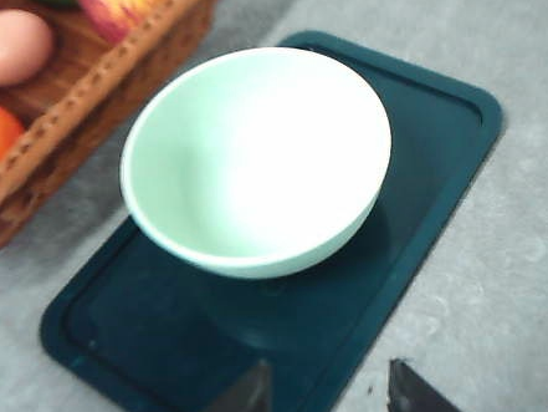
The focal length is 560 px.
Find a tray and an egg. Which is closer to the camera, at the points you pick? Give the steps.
Tray: at (160, 332), depth ≈ 30.0 cm
Egg: at (6, 47), depth ≈ 36.5 cm
Compare the depths: 30.0 < 36.5
Answer: tray
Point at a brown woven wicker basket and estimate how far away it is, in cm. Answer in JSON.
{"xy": [95, 84], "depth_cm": 31.4}
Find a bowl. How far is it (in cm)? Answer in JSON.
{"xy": [255, 162], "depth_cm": 33.3}
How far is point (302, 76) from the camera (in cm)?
31.0
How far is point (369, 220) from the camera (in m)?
0.321
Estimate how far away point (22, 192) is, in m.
0.322
